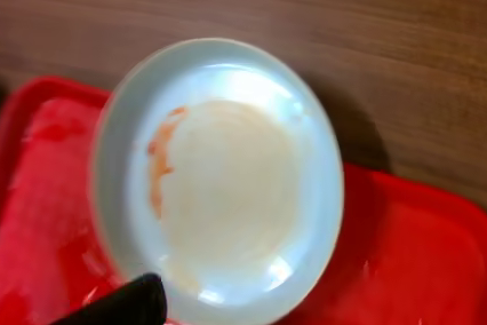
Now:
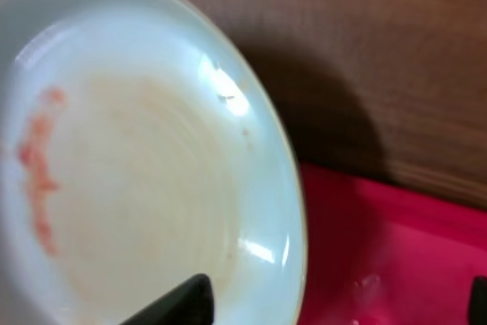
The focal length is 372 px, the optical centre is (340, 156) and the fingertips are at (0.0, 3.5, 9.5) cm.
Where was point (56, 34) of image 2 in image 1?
[189, 76]
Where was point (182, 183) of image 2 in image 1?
[260, 170]
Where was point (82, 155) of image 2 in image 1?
[192, 151]
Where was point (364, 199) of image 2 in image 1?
[376, 184]
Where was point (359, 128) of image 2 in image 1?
[374, 142]
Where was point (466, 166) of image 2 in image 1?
[438, 167]
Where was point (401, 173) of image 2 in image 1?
[399, 170]
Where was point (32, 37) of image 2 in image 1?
[173, 76]
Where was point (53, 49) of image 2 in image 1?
[185, 84]
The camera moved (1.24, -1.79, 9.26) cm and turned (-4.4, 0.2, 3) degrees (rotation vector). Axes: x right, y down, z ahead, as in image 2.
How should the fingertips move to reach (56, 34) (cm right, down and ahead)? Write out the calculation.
In image 1: (189, 76)
Lens distortion: small
Without the rotation = (189, 76) rotated by (4.4, -0.2, -3) degrees = (180, 54)
Disparity in x = 180 − 56 = 124 px
Pixels from centre = 180 − 340 = -160 px
Depth = (focal length × move right − pixels from centre × move ahead) / disparity = (372 × 1.24 − (-160) × 9.26) / 124 = (461.28 − (-1481.6)) / 124 = 1942.88 / 124 = 15.7 cm
Right of the camera ≈ -12.2 cm
Down from the camera ≈ -5.2 cm
From the fingertips = (right, down, depth) − fingertips = (-12.2, -5.2, 15.7) − (0.0, 3.5, 9.5) = (-12.2, -8.7, 6.2) cm
Between the fingers? no
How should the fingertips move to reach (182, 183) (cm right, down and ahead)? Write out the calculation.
In image 1: (260, 170)
Lens distortion: small
Without the rotation = (260, 170) rotated by (4.4, -0.2, -3) degrees = (259, 146)
Disparity in x = 259 − 182 = 77 px
Pixels from centre = 259 − 340 = -81 px
Depth = (focal length × move right − pixels from centre × move ahead) / disparity = (372 × 1.24 − (-81) × 9.26) / 77 = (461.28 − (-750.06)) / 77 = 1211.34 / 77 = 15.7 cm
Right of the camera = (x − centre x) × depth / focal length = (182 − 340) × 15.7 / 372 = -6.7 cm
Down from the camera = (y − centre y) × depth / focal length = (183 − 156) × 15.7 / 372 = 1.1 cm
From the fingertips = (right, down, depth) − fingertips = (-6.7, 1.1, 15.7) − (0.0, 3.5, 9.5) = (-6.7, -2.4, 6.2) cm
Between the fingers? no
